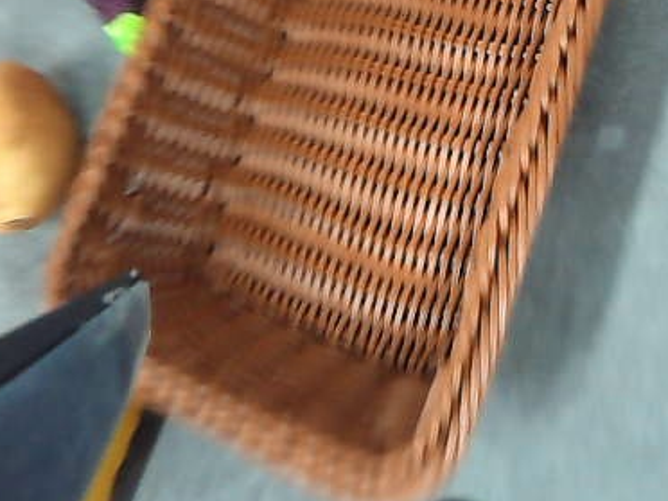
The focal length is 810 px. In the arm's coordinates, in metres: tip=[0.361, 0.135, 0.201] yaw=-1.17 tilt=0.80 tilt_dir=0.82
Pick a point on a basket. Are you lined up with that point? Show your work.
Basket: pixel (325, 148)
Where the gripper would land if lowered vertically: (631, 371)
Error right in the image ~ -0.123 m
Error up in the image ~ 0.094 m
Image right, in the arm's axes = (cos(yaw), sin(yaw)) = (cos(-1.17), sin(-1.17)) = (0.390, -0.921)
Image up, in the arm's axes = (-sin(yaw), cos(yaw)) = (0.921, 0.390)
Move = error right * image right + error up * image up = -0.123 * (0.390, -0.921) + 0.094 * (0.921, 0.390) = (0.039, 0.150) m
Goal = tip + move = (0.361, 0.135) + (0.039, 0.150) = (0.400, 0.285) m
Length of the move = sqrt(0.039**2 + 0.150**2) = 0.155 m
Lined up (within 0.02 m)? 0.155 >= 0.02, so no
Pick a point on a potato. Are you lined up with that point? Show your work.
Potato: pixel (6, 148)
Where the gripper would land if lowered vertically: (631, 371)
Error right in the image ~ -0.266 m
Error up in the image ~ 0.098 m
Image right, in the arm's axes = (cos(yaw), sin(yaw)) = (cos(-1.17), sin(-1.17)) = (0.390, -0.921)
Image up, in the arm's axes = (-sin(yaw), cos(yaw)) = (0.921, 0.390)
Move = error right * image right + error up * image up = -0.266 * (0.390, -0.921) + 0.098 * (0.921, 0.390) = (-0.013, 0.283) m
Goal = tip + move = (0.361, 0.135) + (-0.013, 0.283) = (0.348, 0.418) m
Length of the move = sqrt((-0.013)**2 + 0.283**2) = 0.283 m
Lined up (within 0.02 m)? 0.283 >= 0.02, so no
